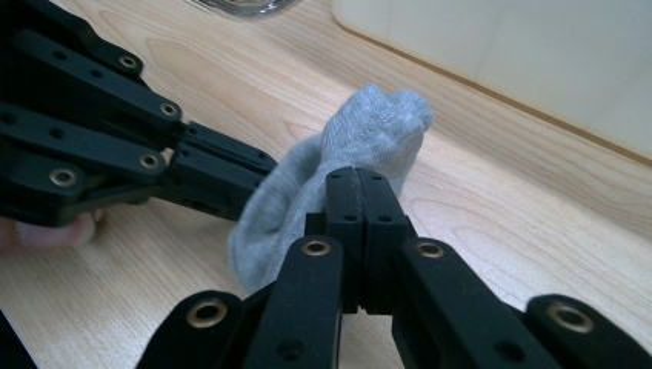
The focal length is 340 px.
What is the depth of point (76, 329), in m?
0.123
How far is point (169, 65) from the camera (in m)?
0.207
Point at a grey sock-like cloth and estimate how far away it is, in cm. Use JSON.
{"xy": [369, 139], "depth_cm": 9.3}
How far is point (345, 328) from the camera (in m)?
0.121
